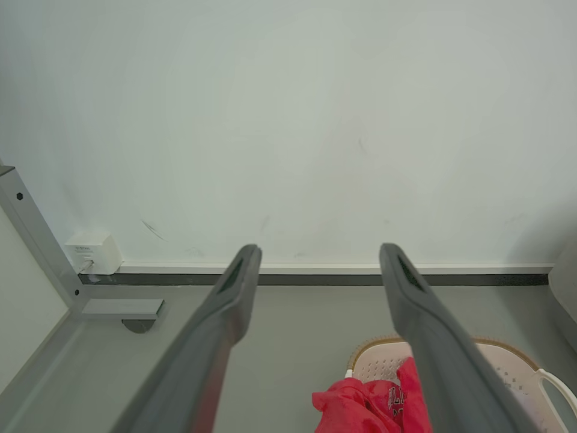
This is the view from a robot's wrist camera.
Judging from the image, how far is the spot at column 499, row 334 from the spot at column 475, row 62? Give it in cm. I get 56.4 centimeters.
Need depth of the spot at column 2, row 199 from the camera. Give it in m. Close to 0.496 meters.
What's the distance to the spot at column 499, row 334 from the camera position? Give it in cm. 60.1 centimeters, roughly.
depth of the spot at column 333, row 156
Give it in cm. Around 58.6 centimeters.
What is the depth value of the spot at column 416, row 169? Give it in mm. Roughly 584 millimeters from the viewpoint.
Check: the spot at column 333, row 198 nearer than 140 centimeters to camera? yep
